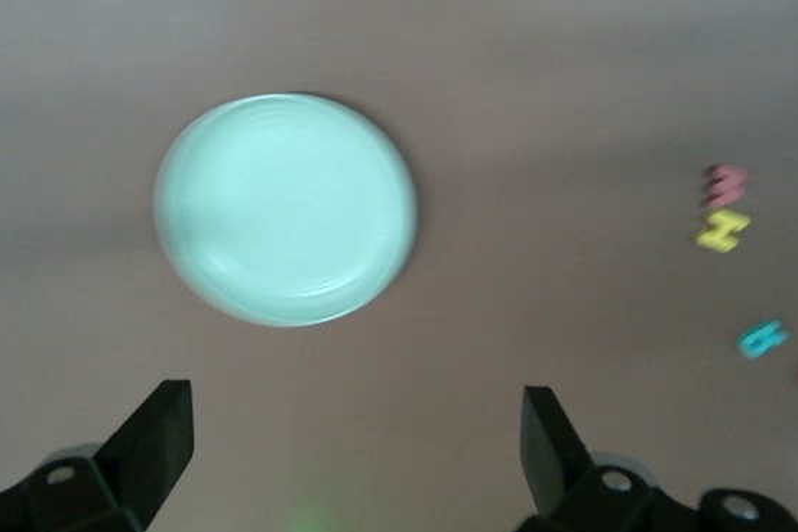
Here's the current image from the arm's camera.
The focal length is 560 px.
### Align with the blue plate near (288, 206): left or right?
Left.

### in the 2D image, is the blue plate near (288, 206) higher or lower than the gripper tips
Higher.

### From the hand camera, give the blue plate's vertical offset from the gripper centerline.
3.1 centimetres up.

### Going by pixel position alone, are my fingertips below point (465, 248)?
Yes.

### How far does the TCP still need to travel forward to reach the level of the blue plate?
30.9 centimetres.

